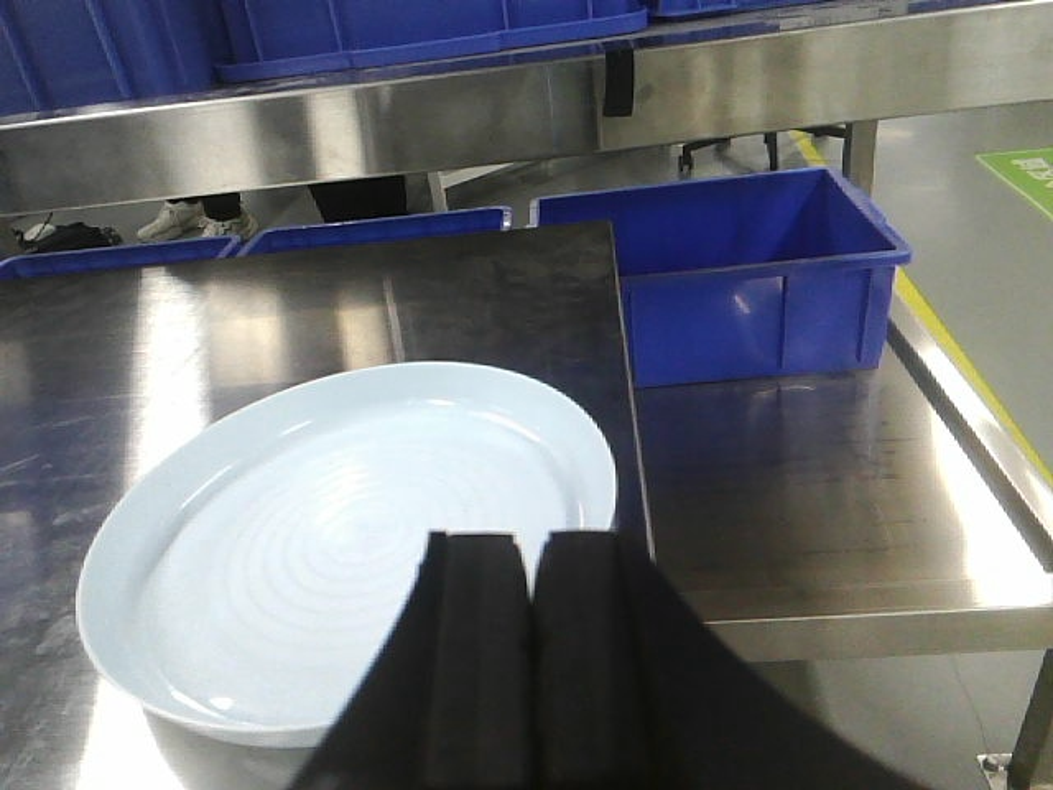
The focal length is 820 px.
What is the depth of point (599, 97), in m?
0.516
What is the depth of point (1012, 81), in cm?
48.3
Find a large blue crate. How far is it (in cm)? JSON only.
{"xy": [759, 275], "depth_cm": 103.7}
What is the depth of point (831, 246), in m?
1.170
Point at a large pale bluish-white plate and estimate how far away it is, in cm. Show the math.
Position in the image: (247, 580)
Opposite edges: (121, 687), (538, 382)
Span in pixels = √((538 - 121)² + (687 - 382)²) = 517 px
Actual span ≈ 18.0 cm
Depth = focal length · actual span / span in pixels = 820 · 18.0 / 517 = 28.5 cm
